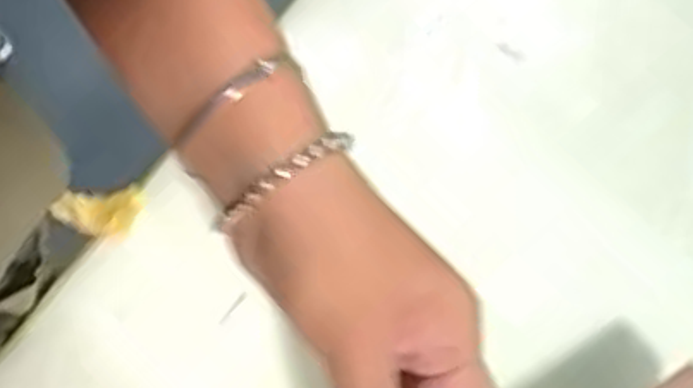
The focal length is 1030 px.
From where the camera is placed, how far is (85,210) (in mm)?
459

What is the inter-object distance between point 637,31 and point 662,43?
0.046ft

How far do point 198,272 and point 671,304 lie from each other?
20.7cm

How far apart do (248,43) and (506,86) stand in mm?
216

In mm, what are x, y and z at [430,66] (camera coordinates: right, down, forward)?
(42, -65, 520)

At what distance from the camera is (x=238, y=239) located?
0.348 metres

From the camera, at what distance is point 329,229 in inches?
12.70

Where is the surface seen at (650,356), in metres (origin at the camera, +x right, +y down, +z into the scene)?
(0.129, 0.068, 0.457)

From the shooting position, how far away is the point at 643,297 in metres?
0.469

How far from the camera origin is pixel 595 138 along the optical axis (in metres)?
0.503

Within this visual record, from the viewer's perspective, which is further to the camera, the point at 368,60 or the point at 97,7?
the point at 368,60

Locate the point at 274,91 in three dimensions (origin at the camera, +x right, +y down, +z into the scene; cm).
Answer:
(-2.4, -3.3, 33.4)

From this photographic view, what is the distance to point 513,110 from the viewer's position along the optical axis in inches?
20.05

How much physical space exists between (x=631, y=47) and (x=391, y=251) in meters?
0.260

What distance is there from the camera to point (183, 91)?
33.6cm

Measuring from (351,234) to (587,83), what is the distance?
9.28 inches

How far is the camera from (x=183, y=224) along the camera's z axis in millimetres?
452

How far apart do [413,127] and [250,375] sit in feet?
0.512

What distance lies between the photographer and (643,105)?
1.689 ft
